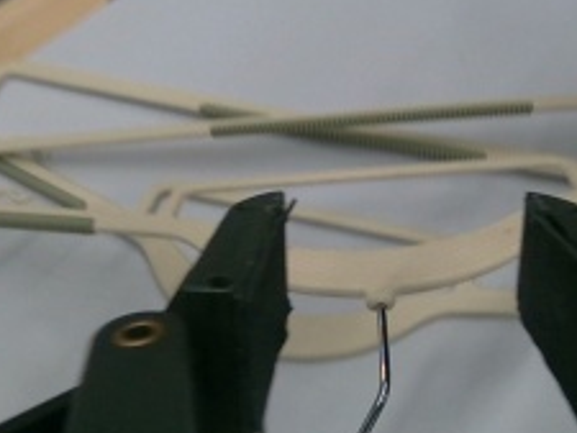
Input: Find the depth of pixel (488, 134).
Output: 27.2 cm.
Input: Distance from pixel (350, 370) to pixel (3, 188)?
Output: 18.9 cm.
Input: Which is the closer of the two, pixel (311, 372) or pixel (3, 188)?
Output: Pixel (311, 372).
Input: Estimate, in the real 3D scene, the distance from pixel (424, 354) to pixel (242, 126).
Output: 14.6 cm.
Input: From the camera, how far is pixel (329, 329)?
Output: 22.1 cm.
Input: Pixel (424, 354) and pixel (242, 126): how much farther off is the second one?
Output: 7.6 cm.
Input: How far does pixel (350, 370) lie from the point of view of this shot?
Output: 21.2 cm.
